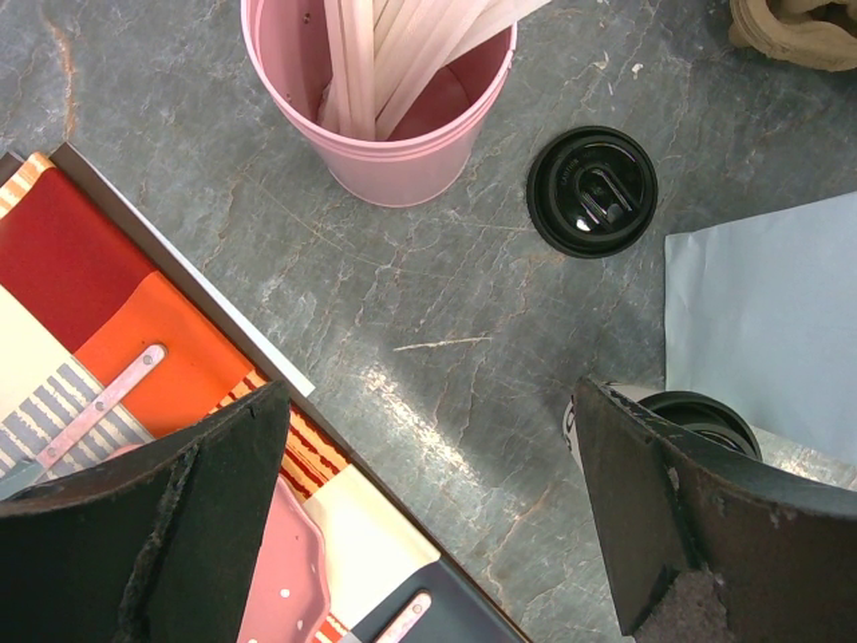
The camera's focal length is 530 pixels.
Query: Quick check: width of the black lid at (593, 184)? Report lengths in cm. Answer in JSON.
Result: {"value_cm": 8.4}
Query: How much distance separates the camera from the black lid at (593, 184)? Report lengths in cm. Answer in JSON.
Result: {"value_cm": 34.6}
